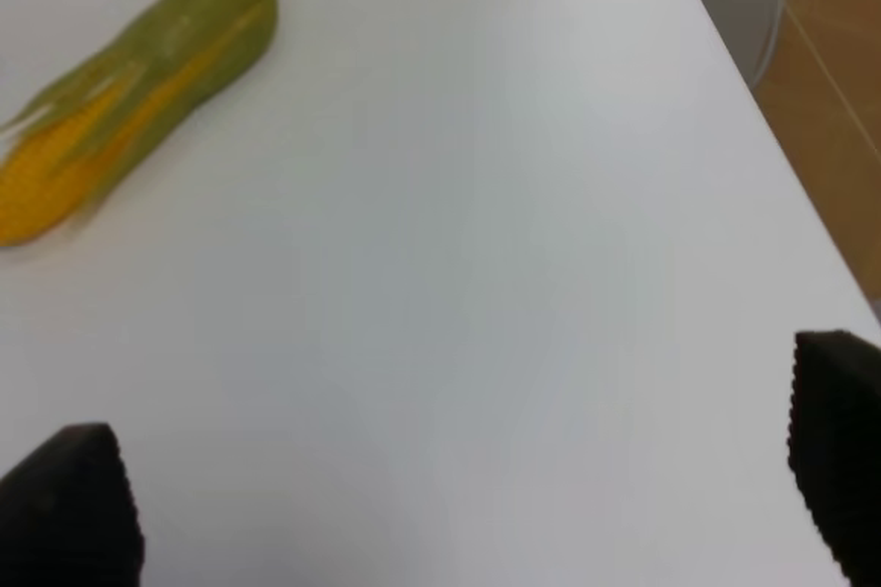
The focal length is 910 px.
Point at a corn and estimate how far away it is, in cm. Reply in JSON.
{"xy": [129, 102], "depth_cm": 42.3}
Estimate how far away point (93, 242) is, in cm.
42.3
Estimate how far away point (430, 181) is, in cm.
43.7
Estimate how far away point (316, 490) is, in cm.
35.9
